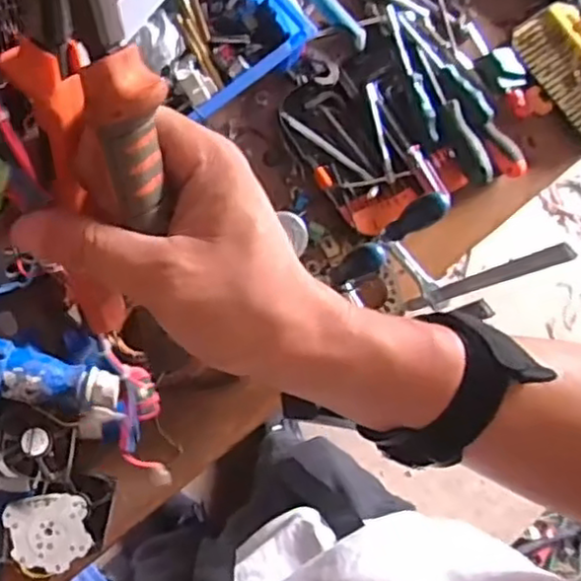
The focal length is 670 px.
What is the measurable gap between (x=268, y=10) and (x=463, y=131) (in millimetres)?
281

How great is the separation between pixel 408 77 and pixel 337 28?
0.364 feet

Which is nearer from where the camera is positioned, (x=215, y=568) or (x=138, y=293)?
(x=138, y=293)

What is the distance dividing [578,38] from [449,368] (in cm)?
83.8

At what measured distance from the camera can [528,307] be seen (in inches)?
66.62

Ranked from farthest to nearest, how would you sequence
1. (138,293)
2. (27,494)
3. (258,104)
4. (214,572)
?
(258,104) > (27,494) > (214,572) > (138,293)

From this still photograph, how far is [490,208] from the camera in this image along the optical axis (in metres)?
0.912

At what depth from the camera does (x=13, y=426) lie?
711mm

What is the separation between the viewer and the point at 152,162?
223 millimetres

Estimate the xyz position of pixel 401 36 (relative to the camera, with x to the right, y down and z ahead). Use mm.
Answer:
(139, -330, 904)

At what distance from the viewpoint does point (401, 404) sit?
28.4 cm

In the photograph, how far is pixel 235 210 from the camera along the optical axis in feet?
0.758

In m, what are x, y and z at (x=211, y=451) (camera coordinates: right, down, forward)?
(-0.098, 0.191, 0.801)

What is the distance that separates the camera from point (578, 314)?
67.93 inches

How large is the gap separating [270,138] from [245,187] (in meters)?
0.650

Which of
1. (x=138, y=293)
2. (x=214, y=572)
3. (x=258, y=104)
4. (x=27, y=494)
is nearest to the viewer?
(x=138, y=293)

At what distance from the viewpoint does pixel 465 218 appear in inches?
35.21

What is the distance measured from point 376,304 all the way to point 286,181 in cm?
19.2

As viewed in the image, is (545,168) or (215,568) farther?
(545,168)

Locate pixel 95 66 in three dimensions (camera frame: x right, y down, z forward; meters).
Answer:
(-0.060, -0.068, 0.197)

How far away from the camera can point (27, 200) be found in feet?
0.713

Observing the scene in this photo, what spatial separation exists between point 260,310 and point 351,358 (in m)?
0.044
